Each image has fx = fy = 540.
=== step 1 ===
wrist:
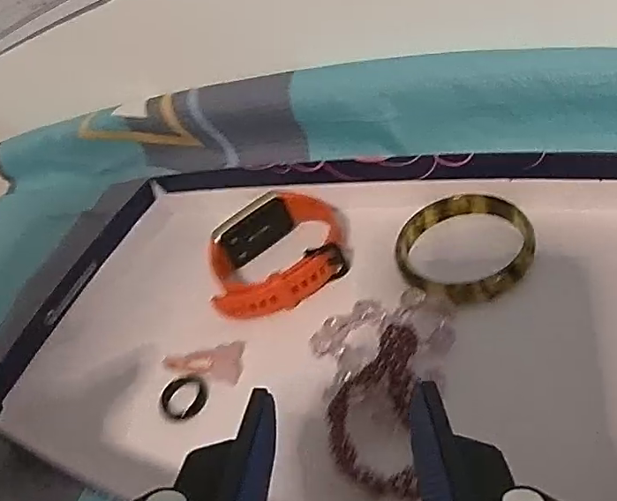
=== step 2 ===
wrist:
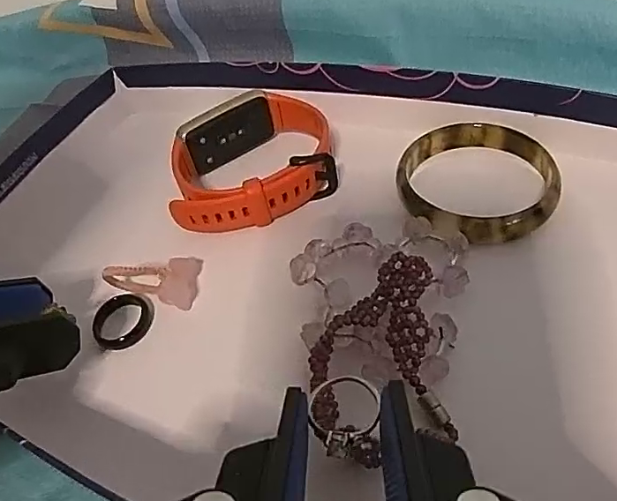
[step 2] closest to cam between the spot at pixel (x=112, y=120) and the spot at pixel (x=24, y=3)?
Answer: spot at pixel (x=112, y=120)
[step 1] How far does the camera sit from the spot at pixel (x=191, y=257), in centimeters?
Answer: 30.2
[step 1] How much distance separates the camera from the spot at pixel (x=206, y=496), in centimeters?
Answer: 8.3
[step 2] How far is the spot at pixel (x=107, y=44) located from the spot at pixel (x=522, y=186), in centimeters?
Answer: 33.1
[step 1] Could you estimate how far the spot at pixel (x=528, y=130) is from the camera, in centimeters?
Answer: 28.2
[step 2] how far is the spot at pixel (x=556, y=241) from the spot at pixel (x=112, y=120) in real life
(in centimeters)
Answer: 23.3
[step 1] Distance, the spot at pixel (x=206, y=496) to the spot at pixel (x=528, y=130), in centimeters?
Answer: 26.8
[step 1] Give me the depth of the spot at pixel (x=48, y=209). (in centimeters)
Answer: 45.2
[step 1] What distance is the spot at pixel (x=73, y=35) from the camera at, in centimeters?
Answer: 42.3
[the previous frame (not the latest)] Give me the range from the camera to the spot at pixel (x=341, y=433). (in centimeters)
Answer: 18.0
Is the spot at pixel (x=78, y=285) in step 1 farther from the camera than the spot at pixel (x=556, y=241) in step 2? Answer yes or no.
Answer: yes
